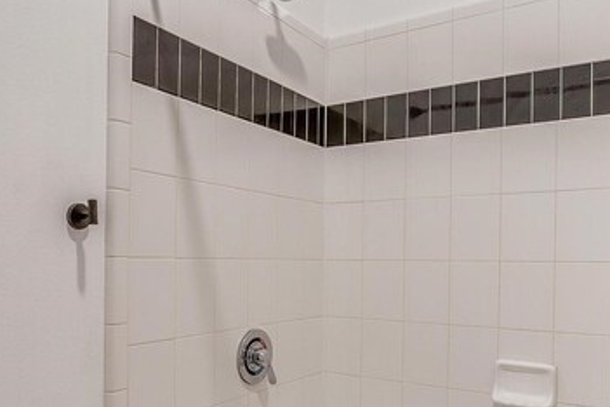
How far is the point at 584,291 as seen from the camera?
145 cm

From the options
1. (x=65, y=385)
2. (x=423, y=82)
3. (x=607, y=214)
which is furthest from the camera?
(x=423, y=82)

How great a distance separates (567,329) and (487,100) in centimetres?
68

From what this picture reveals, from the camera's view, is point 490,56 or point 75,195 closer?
point 75,195

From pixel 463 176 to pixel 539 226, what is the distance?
10.1 inches

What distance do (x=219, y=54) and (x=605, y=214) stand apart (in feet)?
3.56

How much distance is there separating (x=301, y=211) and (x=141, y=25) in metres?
0.76

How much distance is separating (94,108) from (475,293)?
113cm

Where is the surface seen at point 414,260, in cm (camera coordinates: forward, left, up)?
(169, -34, -18)

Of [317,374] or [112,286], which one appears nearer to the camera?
[112,286]

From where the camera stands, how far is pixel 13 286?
92cm

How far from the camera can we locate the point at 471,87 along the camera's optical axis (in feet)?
5.42

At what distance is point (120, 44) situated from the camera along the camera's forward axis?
3.79ft

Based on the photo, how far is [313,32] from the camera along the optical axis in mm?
1866

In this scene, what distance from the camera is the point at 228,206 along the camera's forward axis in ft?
4.74

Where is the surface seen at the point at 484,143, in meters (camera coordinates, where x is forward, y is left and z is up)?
(1.62, -0.51, 0.17)

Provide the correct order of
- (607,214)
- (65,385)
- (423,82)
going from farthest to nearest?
(423,82) > (607,214) > (65,385)

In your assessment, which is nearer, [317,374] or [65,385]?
[65,385]

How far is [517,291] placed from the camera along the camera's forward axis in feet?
5.02

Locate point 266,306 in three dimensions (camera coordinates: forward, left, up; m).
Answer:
(1.56, 0.11, -0.30)

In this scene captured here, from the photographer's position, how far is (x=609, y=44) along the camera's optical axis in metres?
1.49

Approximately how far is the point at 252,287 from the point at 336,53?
89 centimetres

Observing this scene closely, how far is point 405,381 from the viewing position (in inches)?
65.6
